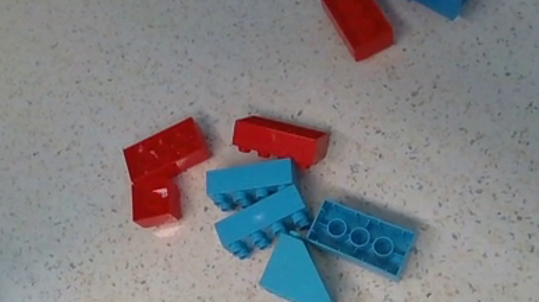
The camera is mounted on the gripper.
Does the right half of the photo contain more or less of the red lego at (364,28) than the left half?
more
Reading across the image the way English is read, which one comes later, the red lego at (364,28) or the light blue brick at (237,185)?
the red lego
